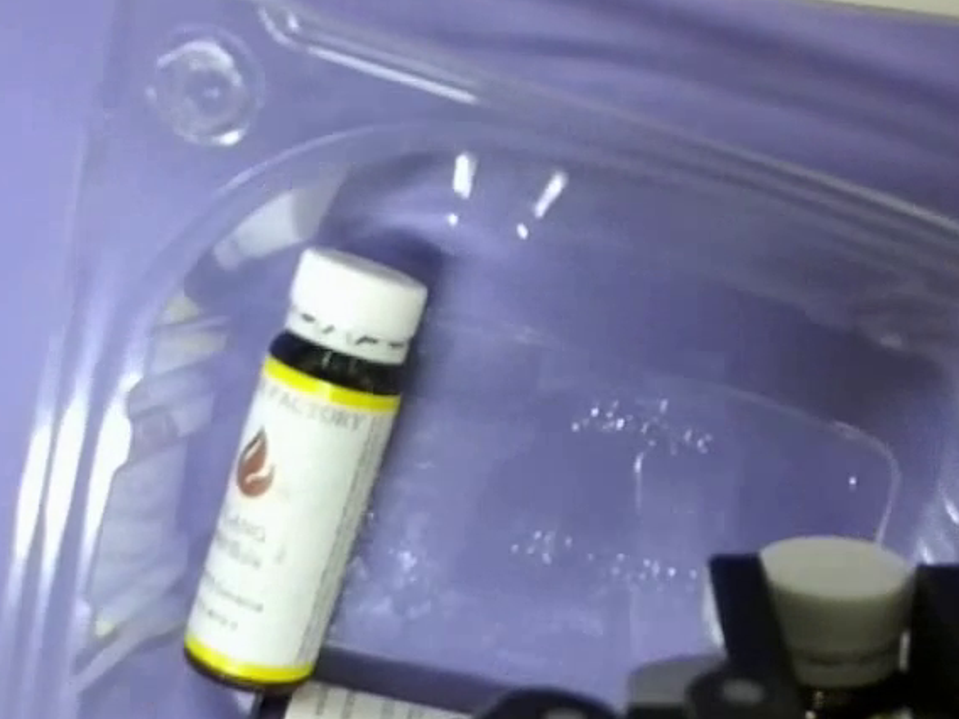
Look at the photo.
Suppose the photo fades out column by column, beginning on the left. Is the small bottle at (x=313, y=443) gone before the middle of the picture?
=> yes
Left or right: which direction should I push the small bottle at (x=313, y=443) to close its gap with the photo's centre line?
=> right
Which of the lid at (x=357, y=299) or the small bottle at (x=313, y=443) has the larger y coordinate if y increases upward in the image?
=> the lid
